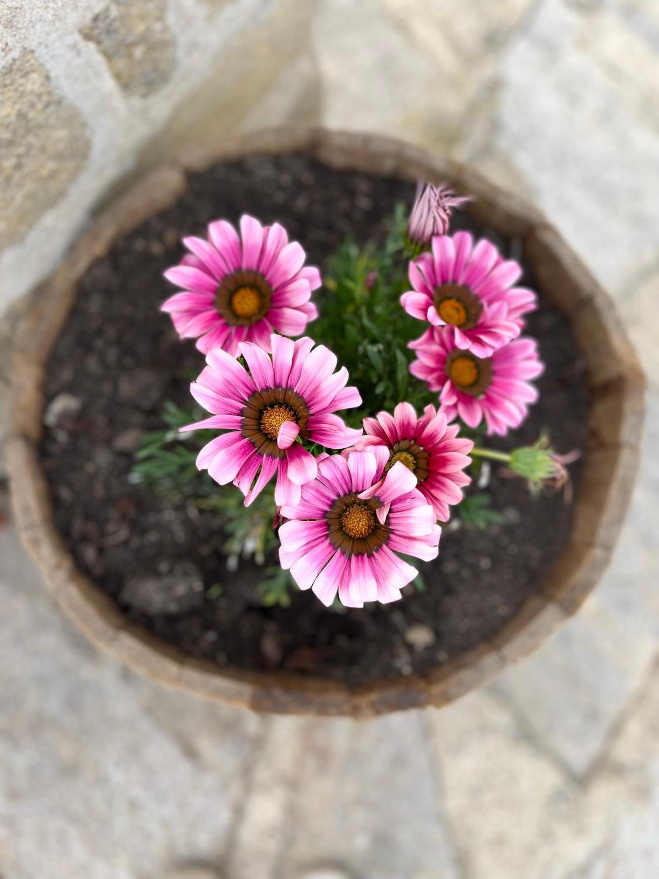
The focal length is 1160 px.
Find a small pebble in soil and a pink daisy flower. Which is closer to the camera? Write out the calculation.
Small pebble in soil: at (165, 590), depth ≈ 67.3 cm
Pink daisy flower: at (272, 415), depth ≈ 49.1 cm
Depths: 49.1 < 67.3
Answer: pink daisy flower
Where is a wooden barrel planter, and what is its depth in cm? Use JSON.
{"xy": [315, 690], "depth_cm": 64.0}
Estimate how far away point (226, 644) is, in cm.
68.3
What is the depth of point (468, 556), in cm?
69.1
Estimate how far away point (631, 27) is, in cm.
84.5
